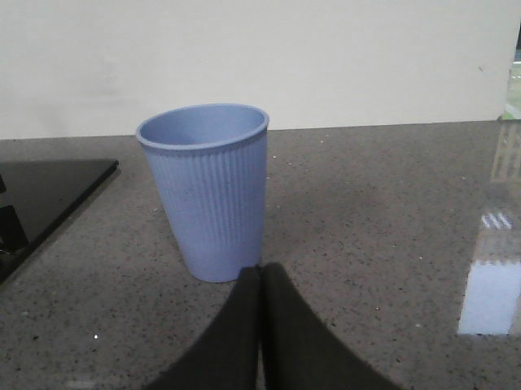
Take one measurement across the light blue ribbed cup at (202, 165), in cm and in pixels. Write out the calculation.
Actual size ≈ 12.4 cm
Endpoints: (202, 105), (202, 279)
Size in pixels = 279 − 105 = 174 px
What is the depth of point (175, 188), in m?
0.23
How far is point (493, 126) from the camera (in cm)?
49.2
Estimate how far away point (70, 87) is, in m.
0.54
